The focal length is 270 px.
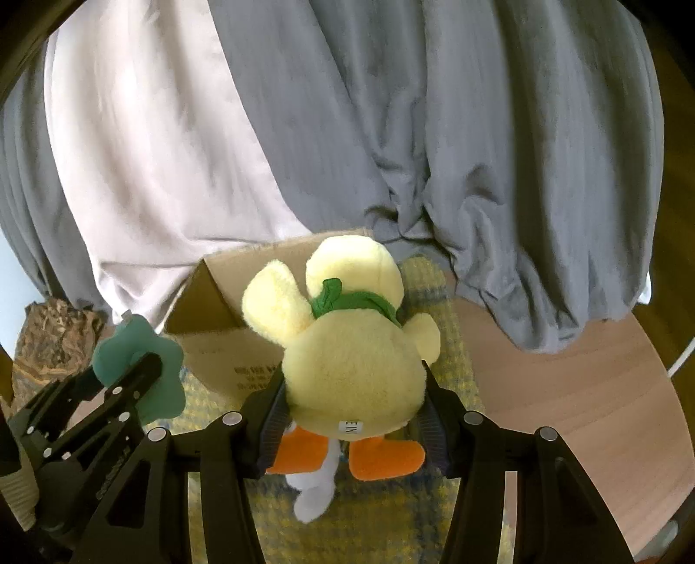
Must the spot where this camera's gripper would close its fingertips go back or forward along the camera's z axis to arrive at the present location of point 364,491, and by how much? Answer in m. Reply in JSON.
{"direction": "forward", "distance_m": 0.098}

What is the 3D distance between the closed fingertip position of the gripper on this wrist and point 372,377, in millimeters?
39

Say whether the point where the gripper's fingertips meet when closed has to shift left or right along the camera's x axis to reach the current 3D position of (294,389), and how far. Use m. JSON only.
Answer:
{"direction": "left", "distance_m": 0.023}

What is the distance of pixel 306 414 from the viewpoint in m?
0.093

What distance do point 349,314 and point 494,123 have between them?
36.9cm

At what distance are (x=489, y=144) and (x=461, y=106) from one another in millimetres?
68

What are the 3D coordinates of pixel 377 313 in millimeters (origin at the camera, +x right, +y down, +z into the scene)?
(11, 6, 116)

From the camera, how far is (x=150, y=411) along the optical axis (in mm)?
128

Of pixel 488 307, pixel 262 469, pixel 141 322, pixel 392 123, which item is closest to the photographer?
pixel 262 469

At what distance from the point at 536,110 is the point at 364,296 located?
0.309 m

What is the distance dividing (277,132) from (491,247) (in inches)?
14.40

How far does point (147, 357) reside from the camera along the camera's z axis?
133 millimetres

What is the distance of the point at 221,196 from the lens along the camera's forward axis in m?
0.371

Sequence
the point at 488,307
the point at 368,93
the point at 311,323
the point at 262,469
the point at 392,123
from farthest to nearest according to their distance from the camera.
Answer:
the point at 488,307 → the point at 392,123 → the point at 368,93 → the point at 311,323 → the point at 262,469

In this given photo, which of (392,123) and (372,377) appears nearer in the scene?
(372,377)

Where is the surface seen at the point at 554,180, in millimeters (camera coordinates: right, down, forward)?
(235, -136, 222)

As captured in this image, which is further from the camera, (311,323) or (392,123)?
(392,123)

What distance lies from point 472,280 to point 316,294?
1.143 ft

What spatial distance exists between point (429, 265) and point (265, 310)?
0.424m

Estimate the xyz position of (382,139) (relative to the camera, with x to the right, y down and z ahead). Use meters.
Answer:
(0.044, -0.222, 0.327)

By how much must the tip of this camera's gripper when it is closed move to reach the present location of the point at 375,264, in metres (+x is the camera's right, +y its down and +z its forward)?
(0.011, -0.053, 0.007)

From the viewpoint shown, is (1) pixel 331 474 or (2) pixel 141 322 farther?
(1) pixel 331 474

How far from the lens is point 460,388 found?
0.303 metres

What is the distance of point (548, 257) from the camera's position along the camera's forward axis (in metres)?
0.295

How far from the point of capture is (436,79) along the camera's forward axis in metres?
0.210

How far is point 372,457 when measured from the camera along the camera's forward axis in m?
0.113

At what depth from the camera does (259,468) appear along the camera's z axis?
0.201 ft
